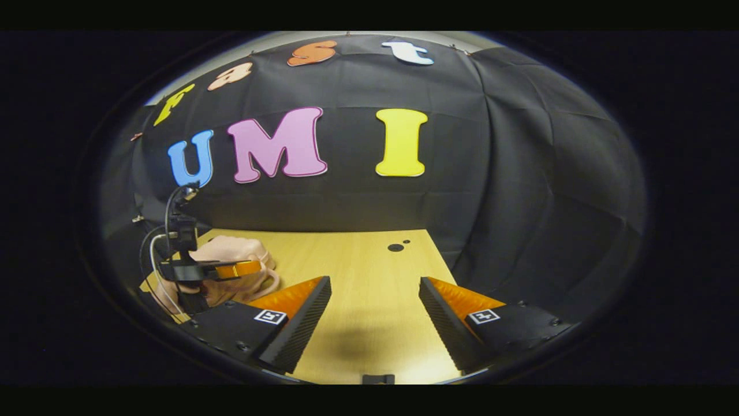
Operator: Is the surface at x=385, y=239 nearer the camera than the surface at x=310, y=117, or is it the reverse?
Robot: surface at x=310, y=117
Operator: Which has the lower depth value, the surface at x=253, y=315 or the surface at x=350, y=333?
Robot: surface at x=253, y=315
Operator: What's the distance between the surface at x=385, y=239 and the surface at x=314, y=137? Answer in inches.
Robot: 18.1
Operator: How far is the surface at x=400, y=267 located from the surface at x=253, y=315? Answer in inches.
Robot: 17.8
